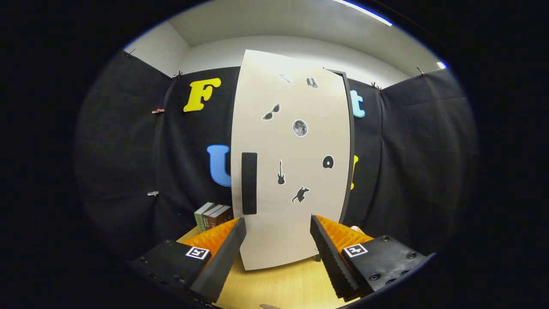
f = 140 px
What's the depth to the point at 185,88?
30.1 inches
The point at 215,114 to the point at 164,119, how far?
16.3 inches
Guess how far the point at 215,114 is from the lens.
32.1 inches
